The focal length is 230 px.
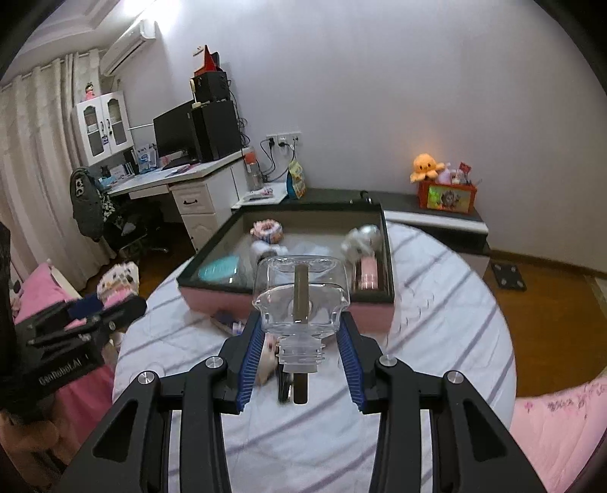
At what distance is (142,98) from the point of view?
1.45 m

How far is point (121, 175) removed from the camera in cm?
183.5

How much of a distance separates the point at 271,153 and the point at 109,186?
1.57 m

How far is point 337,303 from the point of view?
12.2 cm

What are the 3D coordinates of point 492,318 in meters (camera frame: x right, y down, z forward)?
(0.258, 0.077, 0.224)

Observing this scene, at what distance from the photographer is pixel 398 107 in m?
1.03

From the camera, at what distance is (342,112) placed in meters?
1.16

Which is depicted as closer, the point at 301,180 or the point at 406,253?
the point at 406,253

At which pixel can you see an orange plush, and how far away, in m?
(427, 165), 1.031 m

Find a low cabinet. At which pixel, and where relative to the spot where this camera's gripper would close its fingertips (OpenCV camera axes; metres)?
(436, 220), offset (0.696, -0.239, 0.896)

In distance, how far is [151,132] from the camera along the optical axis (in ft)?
5.47

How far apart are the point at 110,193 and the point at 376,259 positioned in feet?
7.07

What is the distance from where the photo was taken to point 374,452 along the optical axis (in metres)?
0.14

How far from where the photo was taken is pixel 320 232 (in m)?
0.44

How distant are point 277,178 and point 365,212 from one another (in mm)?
1266

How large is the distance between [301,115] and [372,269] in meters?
1.33

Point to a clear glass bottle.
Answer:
[302,296]

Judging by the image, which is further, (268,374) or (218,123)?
(218,123)

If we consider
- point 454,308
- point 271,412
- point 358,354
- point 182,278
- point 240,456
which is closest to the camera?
point 358,354

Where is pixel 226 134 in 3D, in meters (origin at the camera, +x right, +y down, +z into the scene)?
(-0.456, -0.792, 1.269)
